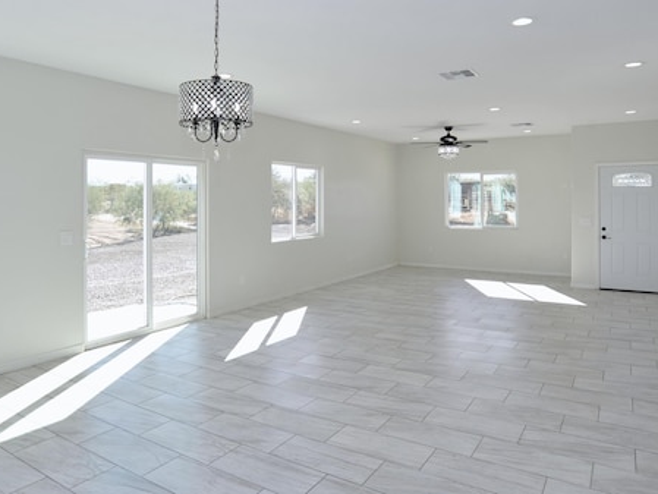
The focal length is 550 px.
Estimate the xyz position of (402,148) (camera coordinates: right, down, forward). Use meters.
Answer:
(1.47, -2.00, 11.33)

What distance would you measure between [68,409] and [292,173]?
17.0 ft

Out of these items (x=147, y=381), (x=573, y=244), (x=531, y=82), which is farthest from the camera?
(x=573, y=244)

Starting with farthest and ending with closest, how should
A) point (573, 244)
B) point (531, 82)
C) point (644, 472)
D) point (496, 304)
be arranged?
point (573, 244) → point (496, 304) → point (531, 82) → point (644, 472)

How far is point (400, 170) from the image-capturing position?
11385 mm

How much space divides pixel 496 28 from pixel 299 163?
4456 mm

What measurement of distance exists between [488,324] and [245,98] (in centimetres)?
416

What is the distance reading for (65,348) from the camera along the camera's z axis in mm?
4725

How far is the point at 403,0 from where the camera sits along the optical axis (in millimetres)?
3254

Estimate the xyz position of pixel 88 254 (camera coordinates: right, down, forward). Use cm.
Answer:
(-224, 7, 495)

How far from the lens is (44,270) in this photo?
453cm

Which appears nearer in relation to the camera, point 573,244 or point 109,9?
point 109,9

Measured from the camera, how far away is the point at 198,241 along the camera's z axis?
624cm

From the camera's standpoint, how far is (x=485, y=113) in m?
7.41

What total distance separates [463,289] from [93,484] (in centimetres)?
680

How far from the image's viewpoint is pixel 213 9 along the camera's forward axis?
3287 millimetres

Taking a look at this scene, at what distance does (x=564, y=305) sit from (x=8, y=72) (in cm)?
673

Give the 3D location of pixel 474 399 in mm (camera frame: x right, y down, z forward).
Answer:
(982, 1041, 3844)

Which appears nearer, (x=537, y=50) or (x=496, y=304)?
(x=537, y=50)

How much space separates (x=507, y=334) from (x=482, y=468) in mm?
3044

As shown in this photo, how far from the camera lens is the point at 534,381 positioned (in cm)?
423

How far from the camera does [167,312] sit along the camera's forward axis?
5879 mm
